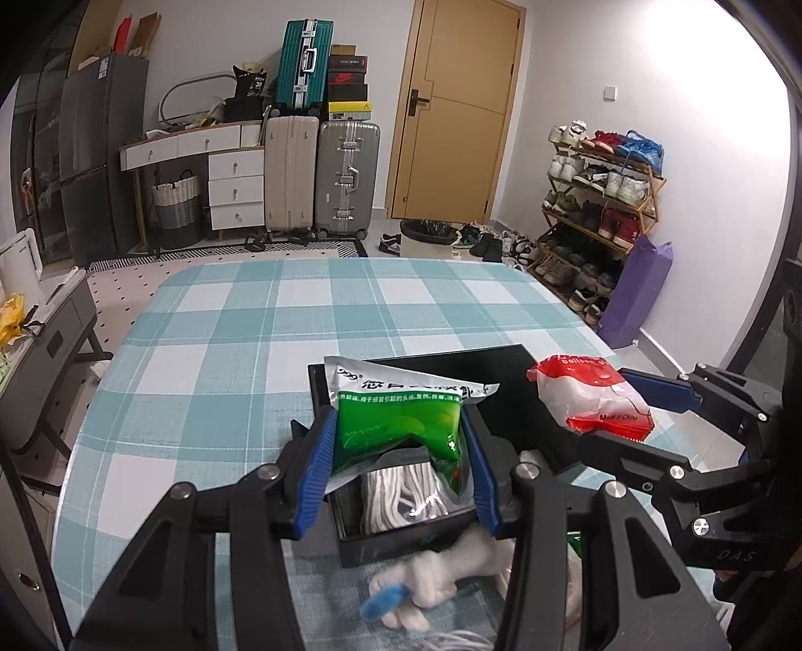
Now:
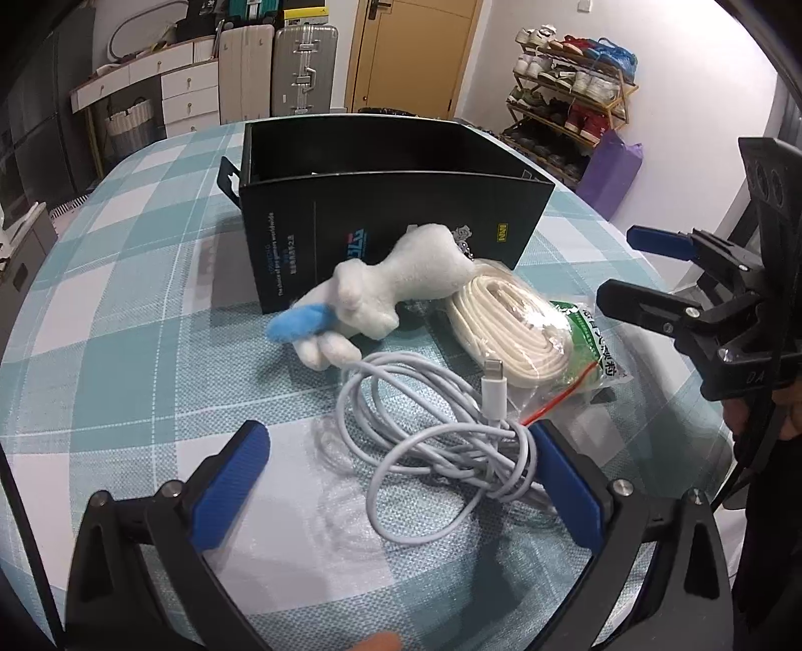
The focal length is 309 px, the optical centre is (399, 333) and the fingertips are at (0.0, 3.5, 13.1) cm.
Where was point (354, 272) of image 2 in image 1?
[427, 568]
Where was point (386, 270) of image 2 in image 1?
[452, 565]
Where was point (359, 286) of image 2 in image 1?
[431, 579]
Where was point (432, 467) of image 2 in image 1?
out of view
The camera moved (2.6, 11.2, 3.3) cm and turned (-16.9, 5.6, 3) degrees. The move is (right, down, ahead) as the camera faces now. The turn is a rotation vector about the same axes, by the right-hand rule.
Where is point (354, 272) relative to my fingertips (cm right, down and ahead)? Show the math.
In image 1: (427, 568)
Lens distortion: too large to triangulate
Depth ≈ 12.7 cm
Right of the camera = (x − centre x) × depth / focal length = (354 − 399) × 12.7 / 309 = -1.8 cm
Down from the camera = (y − centre y) × depth / focal length = (272 − 333) × 12.7 / 309 = -2.5 cm
From the fingertips = (right, down, depth) − fingertips = (-1.8, -2.5, 12.7) − (0.0, 3.5, 13.1) = (-1.8, -6.0, -0.4) cm
Would the fingertips close on that exact spot? no
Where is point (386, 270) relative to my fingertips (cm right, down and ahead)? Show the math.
In image 1: (452, 565)
Lens distortion: too large to triangulate
Depth ≈ 13.7 cm
Right of the camera = (x − centre x) × depth / focal length = (386 − 399) × 13.7 / 309 = -0.6 cm
Down from the camera = (y − centre y) × depth / focal length = (270 − 333) × 13.7 / 309 = -2.8 cm
From the fingertips = (right, down, depth) − fingertips = (-0.6, -2.8, 13.7) − (0.0, 3.5, 13.1) = (-0.6, -6.3, 0.6) cm
Would the fingertips close on that exact spot? no
